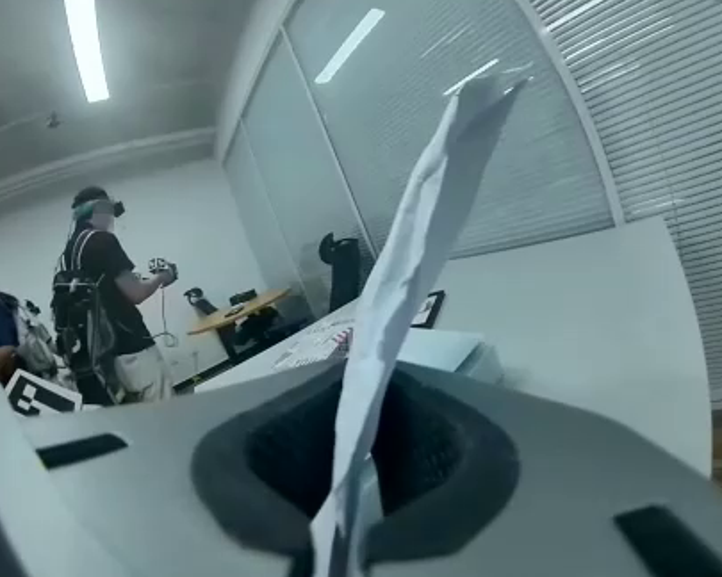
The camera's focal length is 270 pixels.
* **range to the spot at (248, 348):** 8.8 feet
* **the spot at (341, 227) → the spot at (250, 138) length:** 4.5 feet
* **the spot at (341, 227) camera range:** 5.2 feet
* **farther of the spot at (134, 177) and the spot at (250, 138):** the spot at (134, 177)
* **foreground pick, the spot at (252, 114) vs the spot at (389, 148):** the spot at (389, 148)
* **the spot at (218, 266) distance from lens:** 9.8 feet
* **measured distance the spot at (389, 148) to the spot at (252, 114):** 5.1 feet
